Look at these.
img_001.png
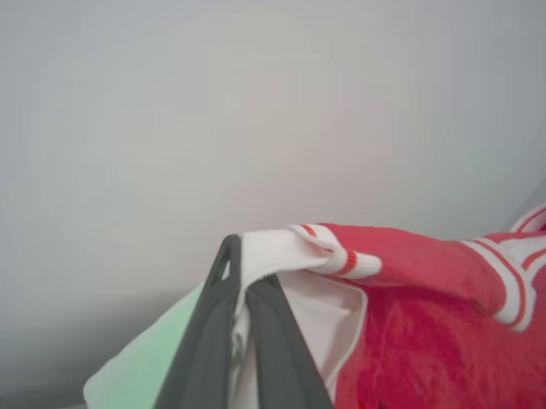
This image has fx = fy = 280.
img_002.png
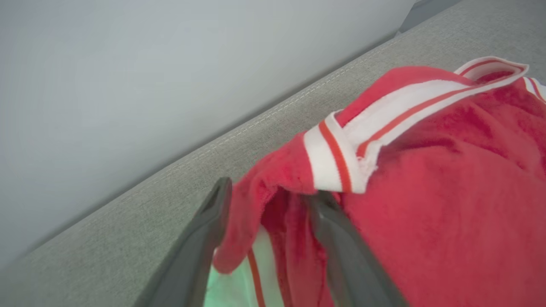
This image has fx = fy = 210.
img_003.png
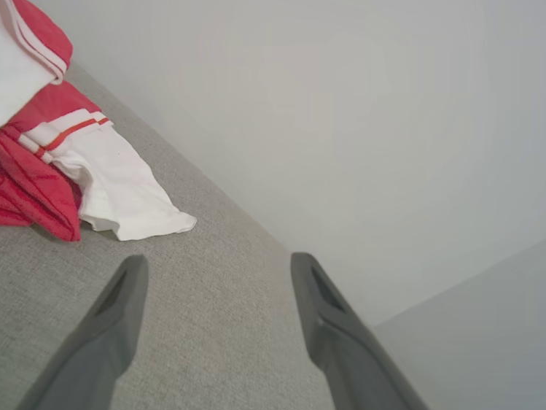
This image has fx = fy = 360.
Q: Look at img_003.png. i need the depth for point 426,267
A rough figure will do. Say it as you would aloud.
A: seven hundred ninety-four millimetres
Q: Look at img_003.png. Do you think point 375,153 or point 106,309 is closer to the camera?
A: point 106,309
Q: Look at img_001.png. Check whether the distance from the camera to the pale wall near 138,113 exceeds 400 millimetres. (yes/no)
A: no
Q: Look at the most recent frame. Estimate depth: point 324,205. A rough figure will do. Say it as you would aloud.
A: six hundred eighty-five millimetres
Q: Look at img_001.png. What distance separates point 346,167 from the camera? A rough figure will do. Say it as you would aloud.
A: two hundred ninety millimetres
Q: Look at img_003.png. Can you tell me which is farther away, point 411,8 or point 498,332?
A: point 498,332
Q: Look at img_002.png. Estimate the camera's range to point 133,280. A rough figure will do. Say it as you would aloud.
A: one hundred thirty-three millimetres
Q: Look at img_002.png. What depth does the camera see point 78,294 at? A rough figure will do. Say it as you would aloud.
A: one hundred thirty-one millimetres
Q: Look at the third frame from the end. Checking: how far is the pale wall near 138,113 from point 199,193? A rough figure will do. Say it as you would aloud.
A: eighty-four millimetres
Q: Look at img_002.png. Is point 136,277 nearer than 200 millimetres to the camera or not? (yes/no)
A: yes
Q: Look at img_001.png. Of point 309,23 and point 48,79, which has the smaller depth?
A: point 48,79
